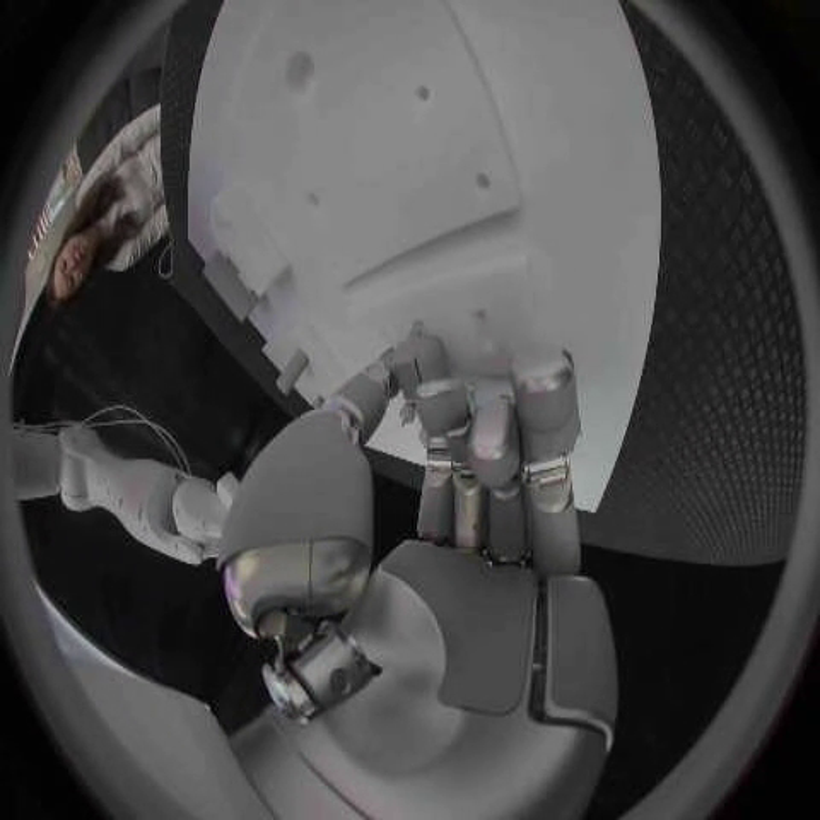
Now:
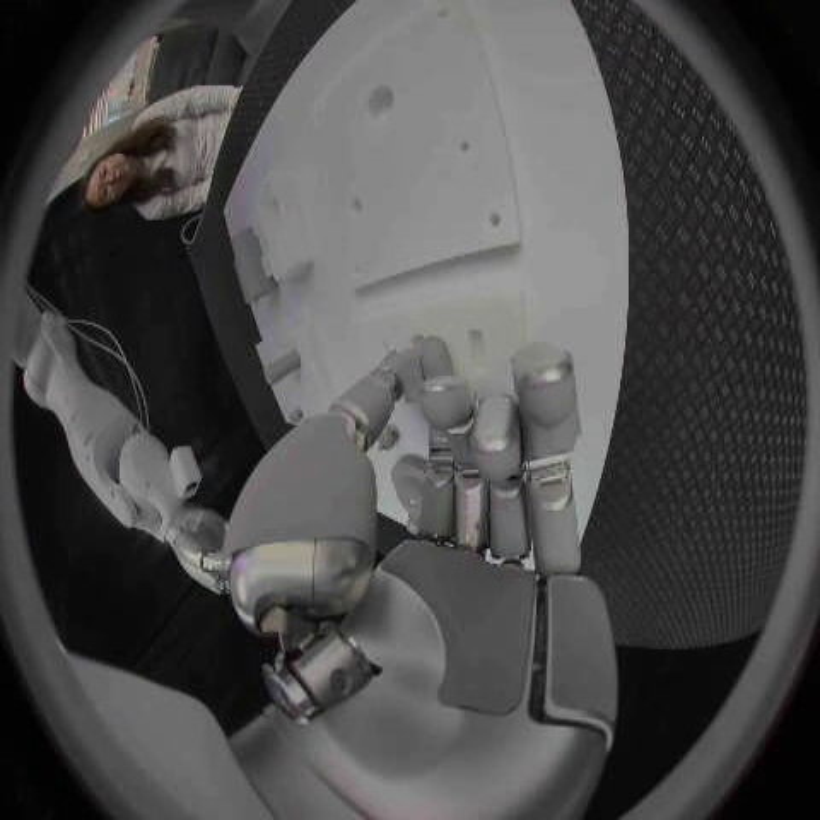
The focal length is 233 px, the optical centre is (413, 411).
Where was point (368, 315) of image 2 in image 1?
[361, 306]
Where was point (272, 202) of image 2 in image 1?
[230, 223]
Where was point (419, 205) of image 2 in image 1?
[385, 184]
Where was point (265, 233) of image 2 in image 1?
[234, 253]
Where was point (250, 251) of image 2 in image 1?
[226, 275]
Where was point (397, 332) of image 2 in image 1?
[395, 321]
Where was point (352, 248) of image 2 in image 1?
[325, 246]
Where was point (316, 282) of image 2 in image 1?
[300, 283]
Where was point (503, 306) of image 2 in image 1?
[507, 282]
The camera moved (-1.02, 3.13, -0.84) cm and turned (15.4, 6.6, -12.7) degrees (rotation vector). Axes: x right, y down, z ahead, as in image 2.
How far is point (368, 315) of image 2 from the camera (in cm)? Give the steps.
Same point in image 1: (361, 306)
Lens distortion: too large to triangulate
Depth by eye ~ 15.6 cm
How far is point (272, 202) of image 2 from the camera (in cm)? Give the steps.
Same point in image 1: (230, 223)
Lens distortion: too large to triangulate
Depth by eye ~ 14.3 cm
